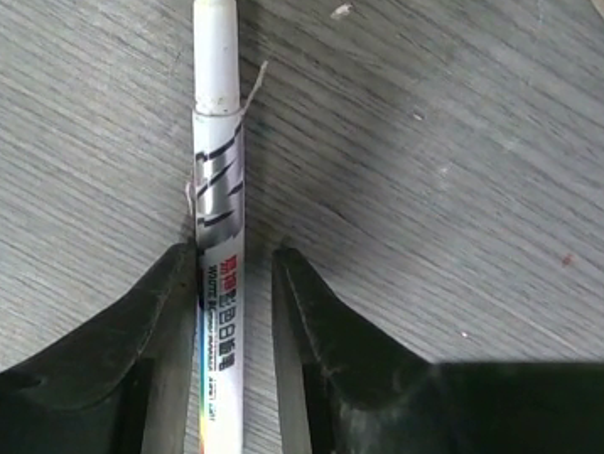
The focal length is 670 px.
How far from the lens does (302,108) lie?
0.438 ft

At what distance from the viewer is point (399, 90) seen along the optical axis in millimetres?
131

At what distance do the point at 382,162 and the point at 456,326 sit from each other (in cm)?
4.6

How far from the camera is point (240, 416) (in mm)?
170

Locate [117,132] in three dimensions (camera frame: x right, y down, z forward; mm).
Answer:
(-39, -20, 136)

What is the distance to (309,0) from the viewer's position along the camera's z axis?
0.12 metres

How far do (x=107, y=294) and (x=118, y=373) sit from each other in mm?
84

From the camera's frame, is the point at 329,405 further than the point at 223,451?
No

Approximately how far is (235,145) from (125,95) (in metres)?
0.03

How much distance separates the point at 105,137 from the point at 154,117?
0.47 inches

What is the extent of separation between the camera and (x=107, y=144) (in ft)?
0.45

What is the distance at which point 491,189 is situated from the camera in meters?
0.14

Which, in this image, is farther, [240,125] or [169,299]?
[240,125]

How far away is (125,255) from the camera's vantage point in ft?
0.49

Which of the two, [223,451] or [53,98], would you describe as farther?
[223,451]

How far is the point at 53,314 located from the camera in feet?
0.52

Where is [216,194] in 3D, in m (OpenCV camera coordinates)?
(-0.018, -0.007, 0.135)
